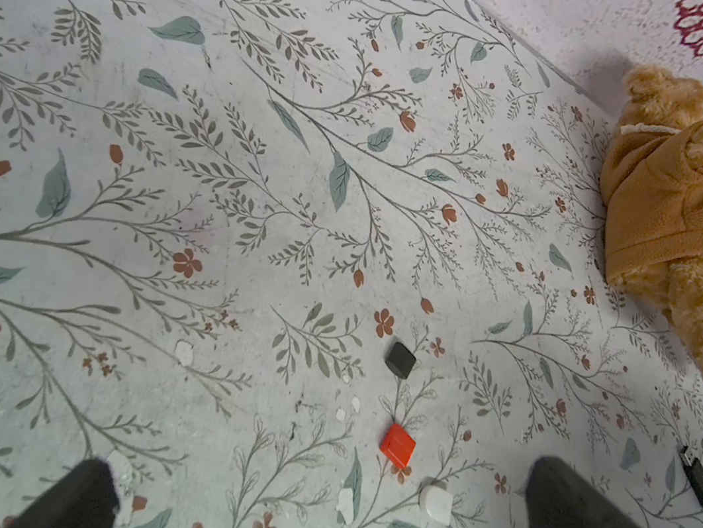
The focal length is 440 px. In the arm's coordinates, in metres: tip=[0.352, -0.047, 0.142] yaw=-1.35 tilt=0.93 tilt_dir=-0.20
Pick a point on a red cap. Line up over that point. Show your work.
Red cap: at (397, 445)
Going straight down, the gripper lands at: (188, 438)
Gap right in the picture ≈ 0.119 m
Gap up in the picture ≈ -0.007 m
Picture right, in the arm's axes = (cos(yaw), sin(yaw)) = (cos(-1.35), sin(-1.35)) = (0.219, -0.976)
Picture up, in the arm's axes = (-sin(yaw), cos(yaw)) = (0.976, 0.219)
Move = gap right * picture right + gap up * picture up = 0.119 * (0.219, -0.976) + (-0.007) * (0.976, 0.219) = (0.019, -0.118) m
Goal = tip + move = (0.352, -0.047) + (0.019, -0.118) = (0.371, -0.165) m
Length of the move = sqrt(0.019^2 + (-0.118)^2) = 0.120 m
Already lined up (within 0.02 m)? 0.120 >= 0.02, so no
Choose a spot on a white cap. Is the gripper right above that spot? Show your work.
White cap: at (436, 503)
Going straight down, the gripper lands at: (188, 438)
Gap right in the picture ≈ 0.147 m
Gap up in the picture ≈ -0.038 m
Picture right, in the arm's axes = (cos(yaw), sin(yaw)) = (cos(-1.35), sin(-1.35)) = (0.219, -0.976)
Picture up, in the arm's axes = (-sin(yaw), cos(yaw)) = (0.976, 0.219)
Move = gap right * picture right + gap up * picture up = 0.147 * (0.219, -0.976) + (-0.038) * (0.976, 0.219) = (-0.005, -0.152) m
Goal = tip + move = (0.352, -0.047) + (-0.005, -0.152) = (0.347, -0.199) m
Length of the move = sqrt((-0.005)^2 + (-0.152)^2) = 0.152 m
Lined up (within 0.02 m)? 0.152 >= 0.02, so no
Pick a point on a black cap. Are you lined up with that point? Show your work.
Black cap: at (400, 359)
Going straight down, the gripper lands at: (188, 438)
Gap right in the picture ≈ 0.125 m
Gap up in the picture ≈ 0.038 m
Picture right, in the arm's axes = (cos(yaw), sin(yaw)) = (cos(-1.35), sin(-1.35)) = (0.219, -0.976)
Picture up, in the arm's axes = (-sin(yaw), cos(yaw)) = (0.976, 0.219)
Move = gap right * picture right + gap up * picture up = 0.125 * (0.219, -0.976) + 0.038 * (0.976, 0.219) = (0.064, -0.114) m
Goal = tip + move = (0.352, -0.047) + (0.064, -0.114) = (0.416, -0.161) m
Length of the move = sqrt(0.064^2 + (-0.114)^2) = 0.131 m
Lined up (within 0.02 m)? 0.131 >= 0.02, so no
